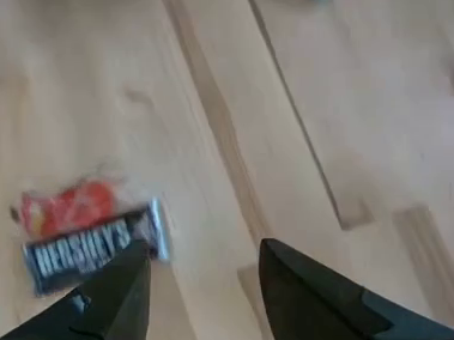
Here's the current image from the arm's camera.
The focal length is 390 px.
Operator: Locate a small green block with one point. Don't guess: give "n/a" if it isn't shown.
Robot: n/a
Operator: Is a red sweet visible?
Robot: yes
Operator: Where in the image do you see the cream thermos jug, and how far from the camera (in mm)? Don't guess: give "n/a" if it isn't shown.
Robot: n/a
